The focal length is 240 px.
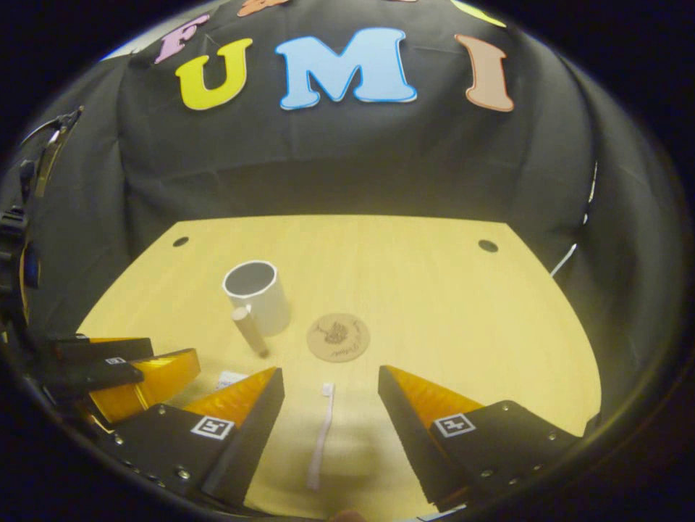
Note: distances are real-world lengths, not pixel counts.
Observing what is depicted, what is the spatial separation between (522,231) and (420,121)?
0.47 meters

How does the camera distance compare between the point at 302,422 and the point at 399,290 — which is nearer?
the point at 302,422

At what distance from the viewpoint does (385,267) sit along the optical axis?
423mm

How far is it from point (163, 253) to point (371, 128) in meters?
0.66

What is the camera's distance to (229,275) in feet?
0.86

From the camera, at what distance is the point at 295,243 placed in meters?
0.50

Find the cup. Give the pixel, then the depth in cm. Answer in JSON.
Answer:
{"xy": [255, 296], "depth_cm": 23.5}

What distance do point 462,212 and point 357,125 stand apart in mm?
393

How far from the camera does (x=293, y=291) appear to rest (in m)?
0.37

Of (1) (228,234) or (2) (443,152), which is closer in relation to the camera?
(2) (443,152)

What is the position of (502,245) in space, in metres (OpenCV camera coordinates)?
(0.397, -0.048, 0.500)

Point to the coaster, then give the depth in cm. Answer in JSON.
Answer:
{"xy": [338, 338], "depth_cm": 27.8}

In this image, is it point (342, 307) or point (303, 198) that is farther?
point (303, 198)

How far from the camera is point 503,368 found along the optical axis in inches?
8.69

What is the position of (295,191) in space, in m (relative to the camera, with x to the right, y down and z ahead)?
(-0.153, -0.236, 0.646)

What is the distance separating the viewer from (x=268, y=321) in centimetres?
26.3

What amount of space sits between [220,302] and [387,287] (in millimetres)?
279

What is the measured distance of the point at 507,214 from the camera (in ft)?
1.84

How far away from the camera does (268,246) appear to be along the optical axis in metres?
0.49

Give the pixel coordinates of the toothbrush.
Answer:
[316,464]
